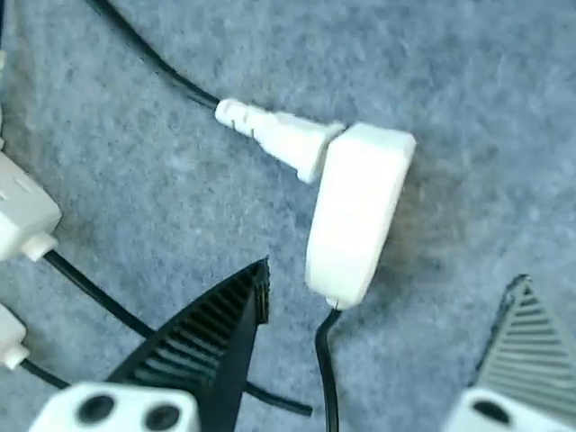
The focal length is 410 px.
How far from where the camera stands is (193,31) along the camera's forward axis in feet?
0.457

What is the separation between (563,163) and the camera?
0.129 m

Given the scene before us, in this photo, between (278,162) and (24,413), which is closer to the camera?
(278,162)

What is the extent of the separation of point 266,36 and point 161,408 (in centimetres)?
11.4

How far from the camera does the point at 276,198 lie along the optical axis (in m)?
0.154

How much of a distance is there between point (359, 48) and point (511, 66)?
4.6 cm

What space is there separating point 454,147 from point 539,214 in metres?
0.036

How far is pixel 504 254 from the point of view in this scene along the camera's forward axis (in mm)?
143

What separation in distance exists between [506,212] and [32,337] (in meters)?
0.221

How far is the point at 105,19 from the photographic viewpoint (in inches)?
5.61

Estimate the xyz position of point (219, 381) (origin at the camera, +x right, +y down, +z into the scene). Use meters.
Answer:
(-0.015, 0.036, 0.091)

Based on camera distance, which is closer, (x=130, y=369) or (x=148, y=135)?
(x=130, y=369)

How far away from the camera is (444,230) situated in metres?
0.144

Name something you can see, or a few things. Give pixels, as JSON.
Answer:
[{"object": "white plug", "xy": [274, 140]}]

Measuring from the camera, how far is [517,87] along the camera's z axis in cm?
12.5

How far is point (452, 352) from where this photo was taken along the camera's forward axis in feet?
0.525

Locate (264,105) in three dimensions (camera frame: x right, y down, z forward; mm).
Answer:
(-8, -40, 143)
